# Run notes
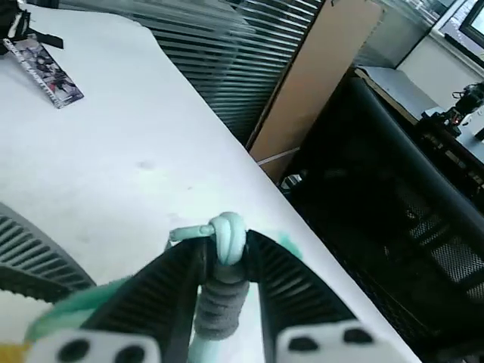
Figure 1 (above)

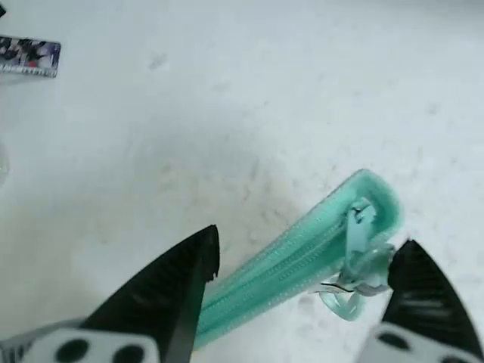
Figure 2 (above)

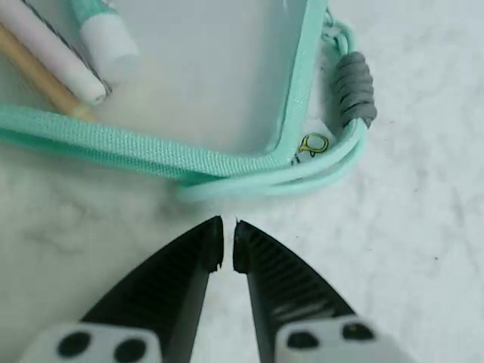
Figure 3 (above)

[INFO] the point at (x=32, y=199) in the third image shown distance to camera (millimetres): 148
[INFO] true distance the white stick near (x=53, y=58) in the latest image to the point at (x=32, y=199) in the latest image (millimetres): 62
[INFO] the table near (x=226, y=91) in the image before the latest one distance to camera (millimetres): 407
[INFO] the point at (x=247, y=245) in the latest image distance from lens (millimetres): 119
